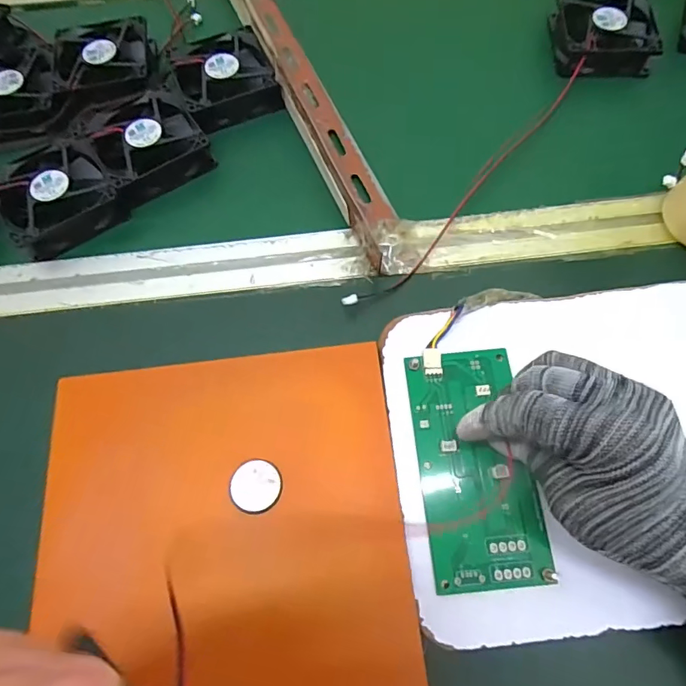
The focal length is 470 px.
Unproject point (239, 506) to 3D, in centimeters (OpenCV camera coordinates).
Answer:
(-5.8, 9.2, 26.1)

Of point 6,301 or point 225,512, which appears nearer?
point 225,512

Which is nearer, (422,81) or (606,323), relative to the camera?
(606,323)

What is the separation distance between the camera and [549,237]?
0.346 meters

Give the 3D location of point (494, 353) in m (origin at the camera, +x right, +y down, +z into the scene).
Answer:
(0.096, 0.007, 0.294)

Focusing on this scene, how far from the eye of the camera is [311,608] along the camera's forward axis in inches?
9.28

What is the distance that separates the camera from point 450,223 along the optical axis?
34.7 cm

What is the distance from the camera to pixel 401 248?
1.118 feet

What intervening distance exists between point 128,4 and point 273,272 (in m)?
0.365

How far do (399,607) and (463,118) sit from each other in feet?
1.668

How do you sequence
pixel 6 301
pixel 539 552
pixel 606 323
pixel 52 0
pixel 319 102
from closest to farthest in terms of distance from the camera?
pixel 539 552 < pixel 606 323 < pixel 6 301 < pixel 319 102 < pixel 52 0

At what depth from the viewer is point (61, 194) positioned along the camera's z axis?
0.350 m

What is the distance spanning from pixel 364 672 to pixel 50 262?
35.2cm

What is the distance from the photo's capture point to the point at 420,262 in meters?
0.339

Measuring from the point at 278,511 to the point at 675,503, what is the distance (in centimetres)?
19.1

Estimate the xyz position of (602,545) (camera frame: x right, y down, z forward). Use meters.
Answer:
(0.119, 0.093, 0.211)

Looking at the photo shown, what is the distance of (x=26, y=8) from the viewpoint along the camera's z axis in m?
0.446

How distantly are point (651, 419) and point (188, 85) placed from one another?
42.6 cm

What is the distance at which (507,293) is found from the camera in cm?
31.3

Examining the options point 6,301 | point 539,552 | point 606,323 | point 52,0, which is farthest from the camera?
point 52,0

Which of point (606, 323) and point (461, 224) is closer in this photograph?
point (606, 323)

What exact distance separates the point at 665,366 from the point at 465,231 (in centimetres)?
16.0

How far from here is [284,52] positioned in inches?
16.66
